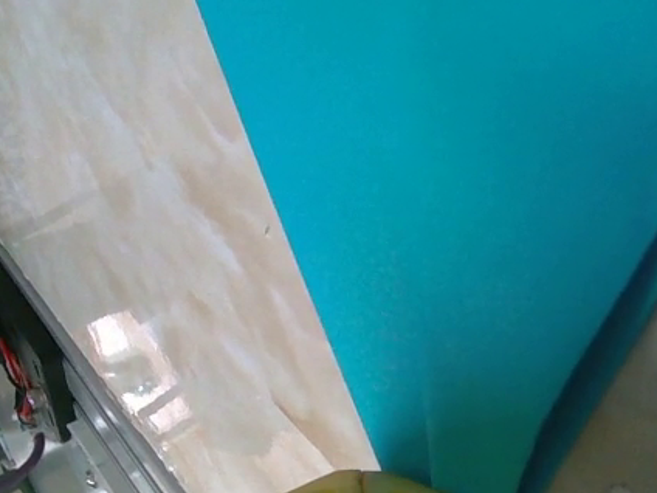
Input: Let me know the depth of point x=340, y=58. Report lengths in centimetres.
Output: About 8 centimetres from the camera.
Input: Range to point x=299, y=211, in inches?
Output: Somewhere near 4 inches.
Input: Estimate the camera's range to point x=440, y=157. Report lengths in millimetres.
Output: I'd estimate 69 millimetres.
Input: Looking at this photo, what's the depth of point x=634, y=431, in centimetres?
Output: Its depth is about 6 centimetres.
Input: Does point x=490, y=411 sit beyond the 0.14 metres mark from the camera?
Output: no
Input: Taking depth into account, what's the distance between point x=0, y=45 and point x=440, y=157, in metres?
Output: About 0.18 metres apart.
